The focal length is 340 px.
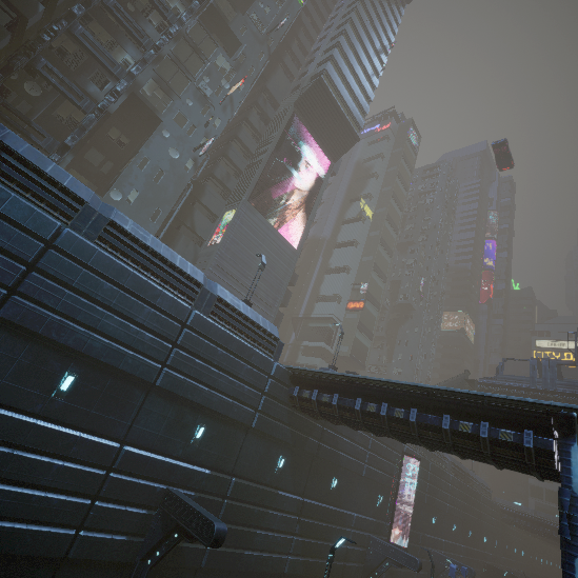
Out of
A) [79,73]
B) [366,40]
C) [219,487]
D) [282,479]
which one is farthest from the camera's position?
[366,40]

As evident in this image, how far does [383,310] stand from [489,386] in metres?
39.9

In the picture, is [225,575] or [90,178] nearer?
[225,575]

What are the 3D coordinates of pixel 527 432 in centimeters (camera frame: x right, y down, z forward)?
(822, 491, 1188)

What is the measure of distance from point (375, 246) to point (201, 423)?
175ft

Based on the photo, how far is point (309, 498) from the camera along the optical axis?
21.0 m

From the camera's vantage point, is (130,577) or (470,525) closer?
(130,577)

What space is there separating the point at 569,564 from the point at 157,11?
1561 inches

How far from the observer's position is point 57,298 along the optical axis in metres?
11.6

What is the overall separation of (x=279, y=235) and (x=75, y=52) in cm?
2209

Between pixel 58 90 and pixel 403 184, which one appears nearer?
pixel 58 90

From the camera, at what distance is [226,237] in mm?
30770

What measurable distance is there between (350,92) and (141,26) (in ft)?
84.1

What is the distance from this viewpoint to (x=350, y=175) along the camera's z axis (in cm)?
7600

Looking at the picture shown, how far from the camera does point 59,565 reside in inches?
454

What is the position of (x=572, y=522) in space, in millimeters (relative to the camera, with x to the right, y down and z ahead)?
(8344, 6872, 10269)

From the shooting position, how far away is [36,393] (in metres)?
11.2

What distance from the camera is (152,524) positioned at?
44.2 ft

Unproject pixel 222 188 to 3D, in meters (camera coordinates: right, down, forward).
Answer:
(-6.96, -10.54, 34.98)

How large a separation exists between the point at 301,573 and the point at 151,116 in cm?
3446

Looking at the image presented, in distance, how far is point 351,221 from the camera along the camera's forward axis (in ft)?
220

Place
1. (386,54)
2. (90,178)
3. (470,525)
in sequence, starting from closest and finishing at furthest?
(90,178)
(470,525)
(386,54)

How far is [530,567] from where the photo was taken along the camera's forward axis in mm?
60723
